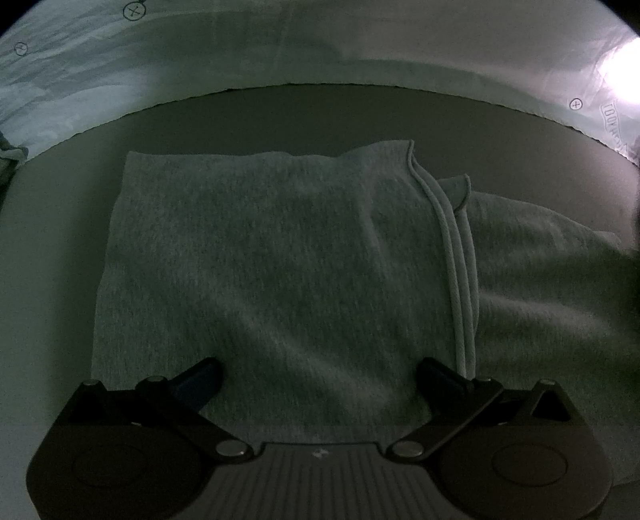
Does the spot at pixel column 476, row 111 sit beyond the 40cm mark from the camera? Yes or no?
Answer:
no
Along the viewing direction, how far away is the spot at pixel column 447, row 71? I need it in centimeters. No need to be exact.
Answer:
25cm
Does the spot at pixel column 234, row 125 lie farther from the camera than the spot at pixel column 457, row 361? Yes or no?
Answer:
yes
